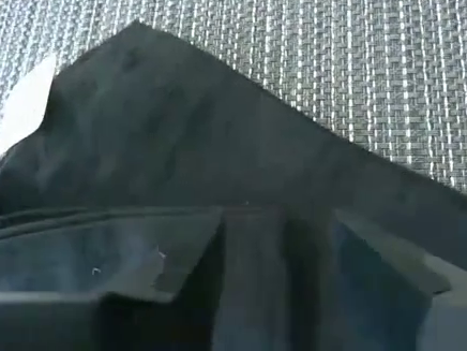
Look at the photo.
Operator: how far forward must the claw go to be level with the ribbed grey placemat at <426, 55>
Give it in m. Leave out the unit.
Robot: 0.051
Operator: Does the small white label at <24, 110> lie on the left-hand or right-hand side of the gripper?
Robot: left
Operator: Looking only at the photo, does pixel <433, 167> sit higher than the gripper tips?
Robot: yes
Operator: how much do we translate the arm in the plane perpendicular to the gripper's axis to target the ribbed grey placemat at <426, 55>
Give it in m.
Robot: 0.063 to the right, 0.048 up
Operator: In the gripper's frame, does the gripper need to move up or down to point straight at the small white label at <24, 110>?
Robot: up
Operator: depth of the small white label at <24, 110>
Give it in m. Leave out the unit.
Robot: 0.175
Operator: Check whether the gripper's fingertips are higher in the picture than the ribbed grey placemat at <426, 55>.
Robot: no
